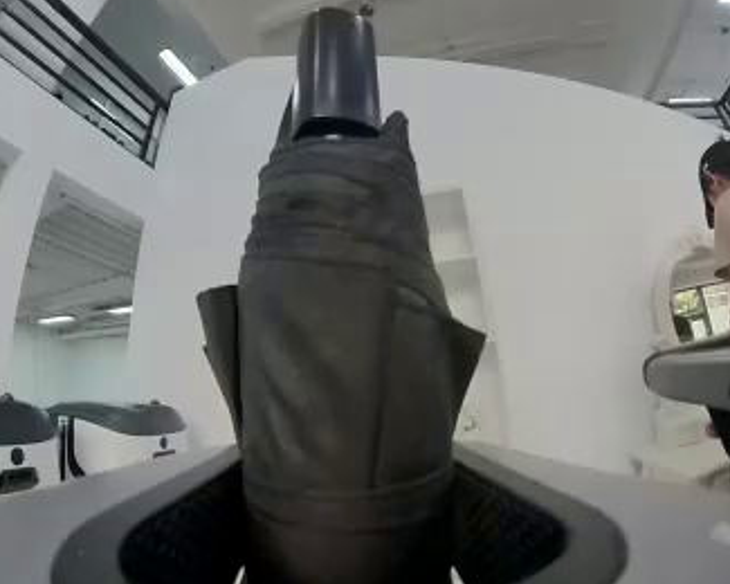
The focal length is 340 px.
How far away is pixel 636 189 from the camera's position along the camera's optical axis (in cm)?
133.4

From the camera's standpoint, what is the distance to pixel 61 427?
107.5cm

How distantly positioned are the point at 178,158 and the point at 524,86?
95.49 inches

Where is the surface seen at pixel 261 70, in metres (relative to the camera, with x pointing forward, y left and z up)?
(2.289, 0.798, 1.736)

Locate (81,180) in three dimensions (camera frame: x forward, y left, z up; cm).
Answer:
(167.2, 176.9, 69.2)

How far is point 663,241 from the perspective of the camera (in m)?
1.245

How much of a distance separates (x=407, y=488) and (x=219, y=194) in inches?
89.43

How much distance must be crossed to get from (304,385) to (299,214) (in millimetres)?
42

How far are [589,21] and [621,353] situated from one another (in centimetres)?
533.6

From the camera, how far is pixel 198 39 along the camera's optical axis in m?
3.232

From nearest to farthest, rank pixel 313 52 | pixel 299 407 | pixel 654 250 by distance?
pixel 299 407, pixel 313 52, pixel 654 250

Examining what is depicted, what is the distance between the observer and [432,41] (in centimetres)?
435.0

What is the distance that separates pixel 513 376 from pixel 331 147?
1.411 meters

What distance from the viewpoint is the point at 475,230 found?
50.19 inches

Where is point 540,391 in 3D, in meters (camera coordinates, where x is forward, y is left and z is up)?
(1.254, -0.701, -0.402)

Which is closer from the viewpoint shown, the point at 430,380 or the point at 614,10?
the point at 430,380

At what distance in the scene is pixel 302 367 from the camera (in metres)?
0.076

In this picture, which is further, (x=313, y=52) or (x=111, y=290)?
(x=111, y=290)

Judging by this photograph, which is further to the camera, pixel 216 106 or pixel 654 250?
pixel 216 106

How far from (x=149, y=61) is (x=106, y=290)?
3182 millimetres

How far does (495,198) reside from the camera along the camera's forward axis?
1.513 m

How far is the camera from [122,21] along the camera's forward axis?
8.794ft

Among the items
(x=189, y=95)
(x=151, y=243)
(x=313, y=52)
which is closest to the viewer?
(x=313, y=52)
